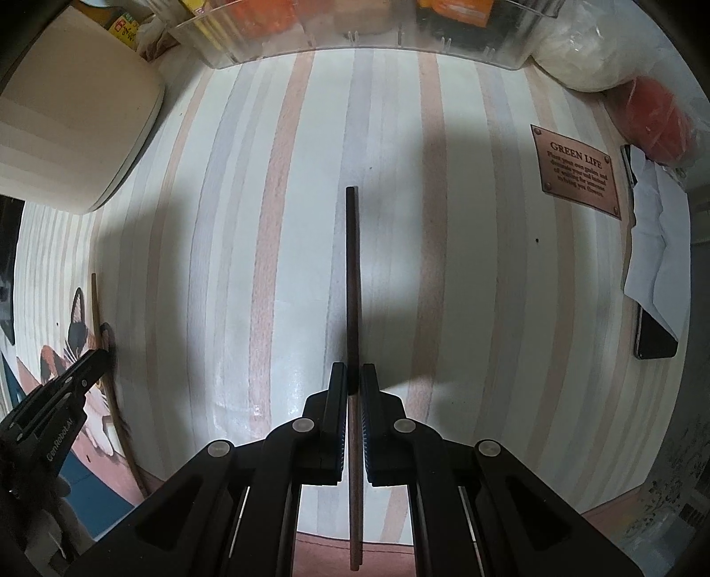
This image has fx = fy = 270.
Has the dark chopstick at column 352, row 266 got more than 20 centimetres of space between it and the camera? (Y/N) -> N
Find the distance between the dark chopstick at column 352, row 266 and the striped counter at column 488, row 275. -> 6.9 centimetres
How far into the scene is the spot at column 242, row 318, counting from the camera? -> 13.9 centimetres
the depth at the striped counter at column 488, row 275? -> 12.6 centimetres
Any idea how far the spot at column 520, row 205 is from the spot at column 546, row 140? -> 5.8 centimetres
